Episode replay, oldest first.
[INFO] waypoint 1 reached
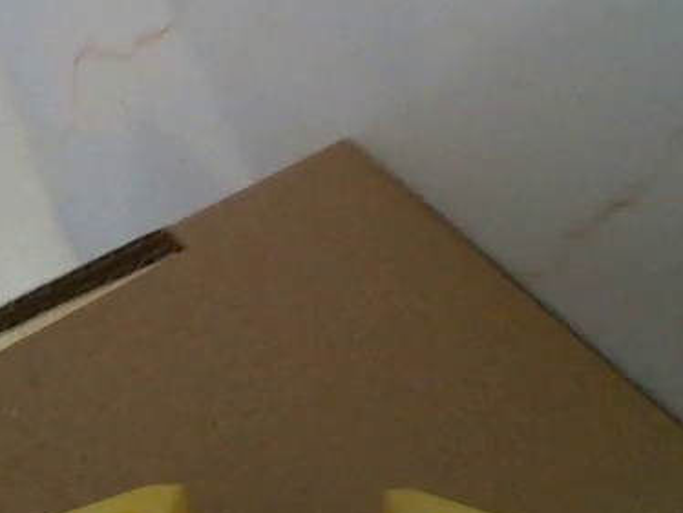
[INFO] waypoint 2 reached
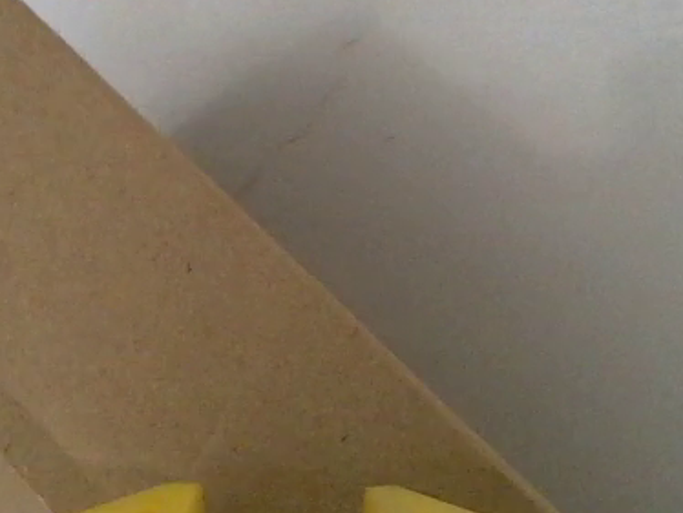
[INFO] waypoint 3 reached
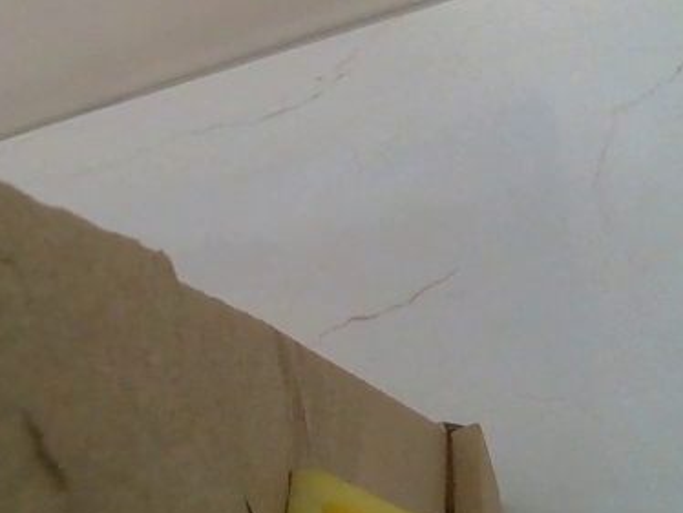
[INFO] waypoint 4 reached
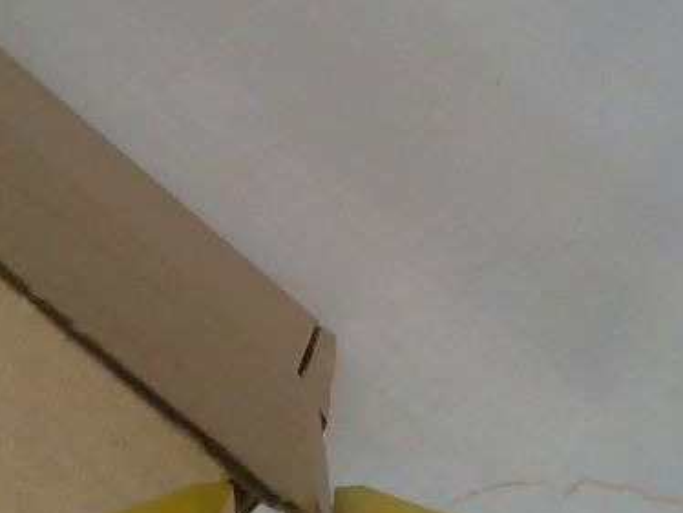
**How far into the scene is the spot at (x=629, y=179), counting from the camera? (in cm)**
30.3 centimeters

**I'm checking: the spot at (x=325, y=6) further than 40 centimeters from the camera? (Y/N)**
N

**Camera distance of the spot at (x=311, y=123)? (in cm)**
29.3 centimeters

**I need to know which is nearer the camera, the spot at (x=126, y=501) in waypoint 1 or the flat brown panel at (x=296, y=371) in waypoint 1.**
the spot at (x=126, y=501) in waypoint 1

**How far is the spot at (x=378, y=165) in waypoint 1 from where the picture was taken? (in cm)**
15.6 centimeters

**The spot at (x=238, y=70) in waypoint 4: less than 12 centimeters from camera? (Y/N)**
N

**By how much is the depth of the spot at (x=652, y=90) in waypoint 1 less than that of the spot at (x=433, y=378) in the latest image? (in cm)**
17.5 centimeters

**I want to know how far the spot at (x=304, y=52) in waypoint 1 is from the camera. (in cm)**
15.6 centimeters

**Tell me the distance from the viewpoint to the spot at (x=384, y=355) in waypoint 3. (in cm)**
28.9 centimeters

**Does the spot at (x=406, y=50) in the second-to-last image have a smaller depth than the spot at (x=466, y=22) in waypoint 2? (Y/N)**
N

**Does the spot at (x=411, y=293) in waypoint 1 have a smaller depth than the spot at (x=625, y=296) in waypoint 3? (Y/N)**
Y

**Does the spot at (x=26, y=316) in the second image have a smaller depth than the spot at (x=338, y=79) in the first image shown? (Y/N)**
Y

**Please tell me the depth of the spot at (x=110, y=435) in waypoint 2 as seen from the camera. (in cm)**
9.5 centimeters

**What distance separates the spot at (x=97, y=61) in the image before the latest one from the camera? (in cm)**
51.8 centimeters

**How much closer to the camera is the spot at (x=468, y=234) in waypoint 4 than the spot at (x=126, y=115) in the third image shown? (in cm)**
19.3 centimeters

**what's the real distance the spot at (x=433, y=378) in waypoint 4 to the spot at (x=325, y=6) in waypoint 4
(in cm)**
15.9 centimeters

